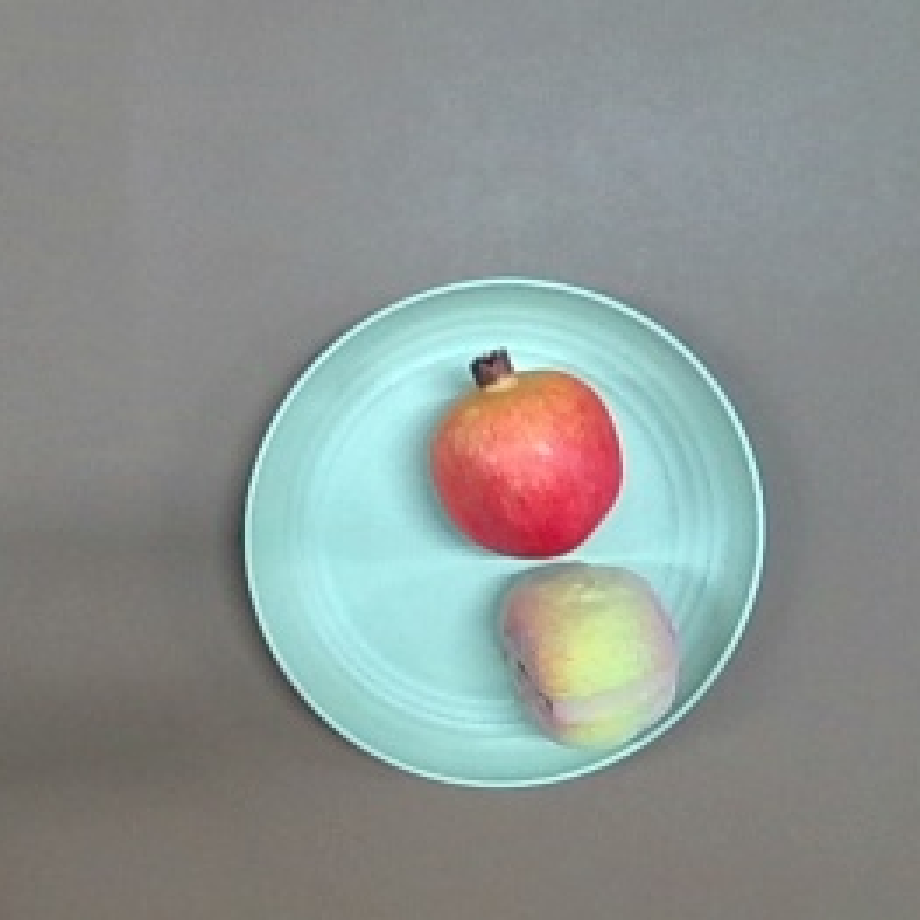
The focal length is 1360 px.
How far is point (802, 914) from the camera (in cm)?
63.0
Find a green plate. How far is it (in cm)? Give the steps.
Pixel: (372, 599)
Opposite edges: (246, 533), (764, 533)
Size in the image = 764 − 246 = 518 px
True size ≈ 22.6 cm
Depth = focal length × true size ÷ size in the image = 1360 × 22.6 ÷ 518 = 59.3 cm
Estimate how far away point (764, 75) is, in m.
0.573
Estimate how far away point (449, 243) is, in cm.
59.5
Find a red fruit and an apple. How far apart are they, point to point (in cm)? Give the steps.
Red fruit: at (526, 460), depth ≈ 53.3 cm
Apple: at (589, 638), depth ≈ 54.9 cm
Gap in the image plane ≈ 7.7 cm
Depth gap = 54.9 − 53.3 = 1.6 cm
Distance = √(gap in the image plane² + depth gap²) = √(7.7² + 1.6²) = 7.9 cm
